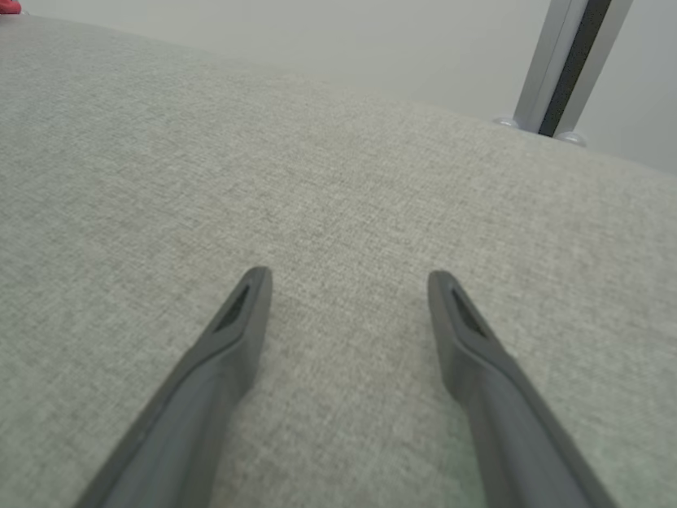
> Please estimate how far the point at x=522, y=30 lies from the metal post at x=564, y=41. (Unit: m) Tell me briefly.
Best guess: 0.045 metres.
> Check if the point at x=12, y=193 is closer to camera than the point at x=572, y=93. True or false?
true
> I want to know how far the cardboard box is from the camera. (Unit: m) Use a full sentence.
I can't tell, because I don't see any cardboard box.
